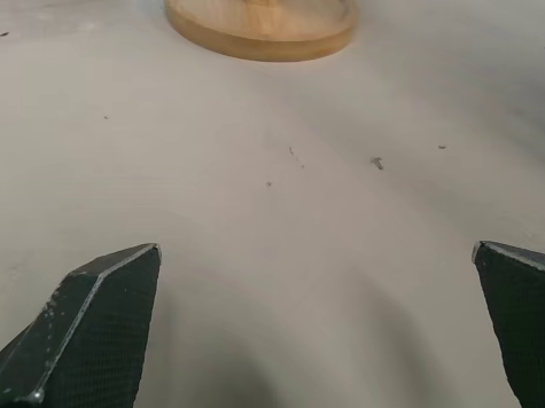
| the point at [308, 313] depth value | 140 millimeters |
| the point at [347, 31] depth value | 285 millimeters |
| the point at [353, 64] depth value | 272 millimeters |
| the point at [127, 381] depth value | 77 millimeters |
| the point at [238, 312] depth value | 137 millimeters |
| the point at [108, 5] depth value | 300 millimeters |
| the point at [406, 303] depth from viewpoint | 144 millimeters |
